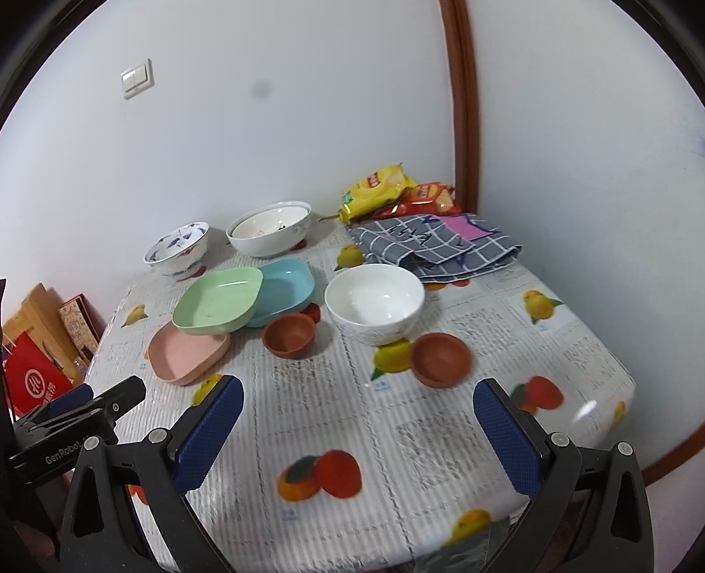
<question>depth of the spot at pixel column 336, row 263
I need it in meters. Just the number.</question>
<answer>0.504</answer>
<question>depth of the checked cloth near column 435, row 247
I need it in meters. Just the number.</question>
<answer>0.459</answer>
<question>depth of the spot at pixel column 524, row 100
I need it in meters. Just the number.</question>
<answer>0.400</answer>
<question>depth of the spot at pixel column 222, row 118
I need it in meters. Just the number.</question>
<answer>0.498</answer>
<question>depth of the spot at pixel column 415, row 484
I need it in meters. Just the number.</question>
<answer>0.197</answer>
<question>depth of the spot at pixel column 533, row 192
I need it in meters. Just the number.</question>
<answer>0.489</answer>
